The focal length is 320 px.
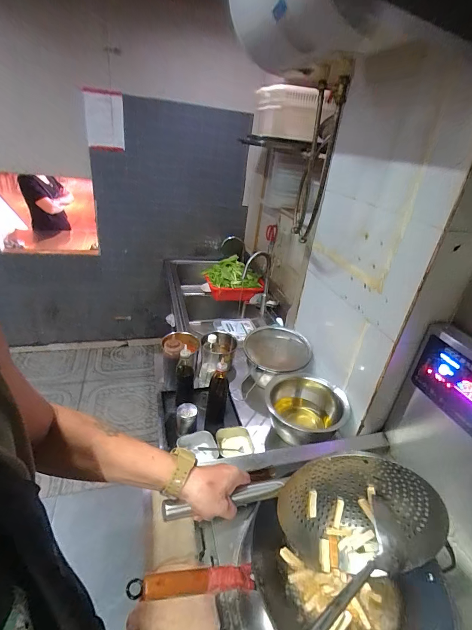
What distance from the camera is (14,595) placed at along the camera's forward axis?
0.257 m

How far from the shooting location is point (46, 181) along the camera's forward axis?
7.193 feet

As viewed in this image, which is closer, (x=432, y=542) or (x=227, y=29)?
(x=432, y=542)

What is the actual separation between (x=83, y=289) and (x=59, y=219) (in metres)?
0.571

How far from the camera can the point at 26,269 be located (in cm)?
223.8

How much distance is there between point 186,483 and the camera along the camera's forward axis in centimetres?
49.5

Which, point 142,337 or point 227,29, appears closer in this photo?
point 227,29

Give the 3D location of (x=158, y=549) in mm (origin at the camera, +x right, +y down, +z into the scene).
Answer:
(-164, 494, 667)

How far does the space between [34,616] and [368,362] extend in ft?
3.577

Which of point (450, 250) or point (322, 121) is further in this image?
point (322, 121)

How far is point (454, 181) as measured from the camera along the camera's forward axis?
2.080 ft

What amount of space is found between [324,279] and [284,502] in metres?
0.741

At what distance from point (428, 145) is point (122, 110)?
161.3 centimetres

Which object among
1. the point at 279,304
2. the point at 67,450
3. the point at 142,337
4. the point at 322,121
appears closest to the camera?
the point at 67,450

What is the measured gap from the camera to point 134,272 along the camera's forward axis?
2.351 m

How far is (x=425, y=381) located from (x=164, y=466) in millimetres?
709

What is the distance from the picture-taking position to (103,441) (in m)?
0.482

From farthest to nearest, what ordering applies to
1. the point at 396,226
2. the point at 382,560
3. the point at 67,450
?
1. the point at 396,226
2. the point at 382,560
3. the point at 67,450

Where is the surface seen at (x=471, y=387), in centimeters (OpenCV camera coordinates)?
(52.8, 16.2, 70.9)

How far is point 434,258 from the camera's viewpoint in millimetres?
720

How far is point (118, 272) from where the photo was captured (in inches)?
92.56

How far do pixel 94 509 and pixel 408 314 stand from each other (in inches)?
63.80

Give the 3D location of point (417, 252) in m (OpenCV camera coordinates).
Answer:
(0.426, -0.147, 0.741)
